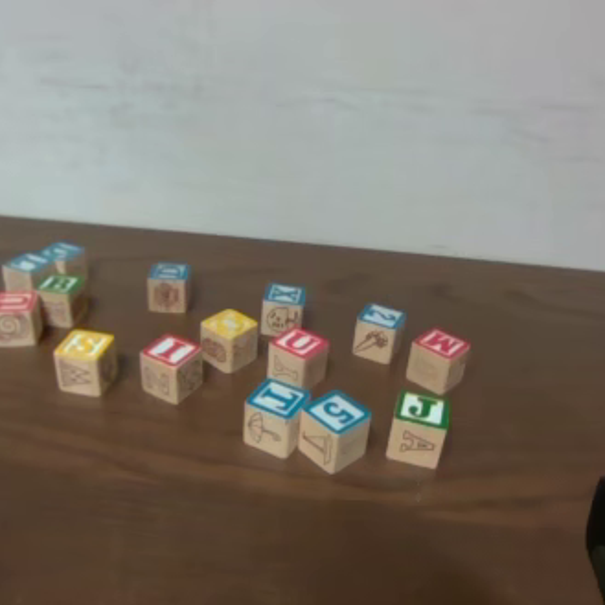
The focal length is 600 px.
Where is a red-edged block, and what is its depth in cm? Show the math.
Position in the image: (298, 352)
Edges: (268, 350), (326, 364)
Apparent span = sqrt((326 - 268)^2 + (364 - 350)^2) = 60 px
True span ≈ 4.0 cm
Depth = focal length * true span / apparent span = 600 * 4.0 / 60 = 40.0 cm
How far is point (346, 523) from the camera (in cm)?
31.2
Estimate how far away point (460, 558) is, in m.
0.296
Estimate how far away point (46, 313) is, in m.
0.453
